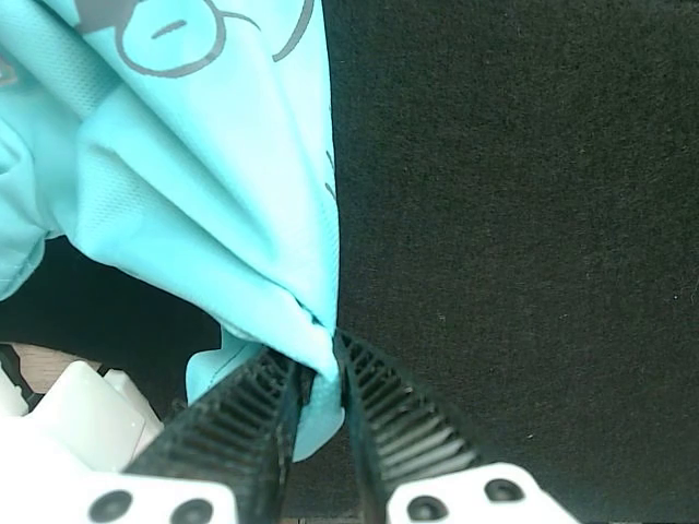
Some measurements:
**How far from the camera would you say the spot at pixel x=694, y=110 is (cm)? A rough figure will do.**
around 24 cm

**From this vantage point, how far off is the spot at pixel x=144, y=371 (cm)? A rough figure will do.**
around 24 cm

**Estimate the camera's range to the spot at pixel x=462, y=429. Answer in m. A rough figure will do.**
around 0.09 m

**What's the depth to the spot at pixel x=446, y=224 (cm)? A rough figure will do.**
around 24 cm

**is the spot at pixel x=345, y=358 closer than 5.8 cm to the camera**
no

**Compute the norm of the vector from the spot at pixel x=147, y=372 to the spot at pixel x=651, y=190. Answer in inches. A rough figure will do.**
around 10 in

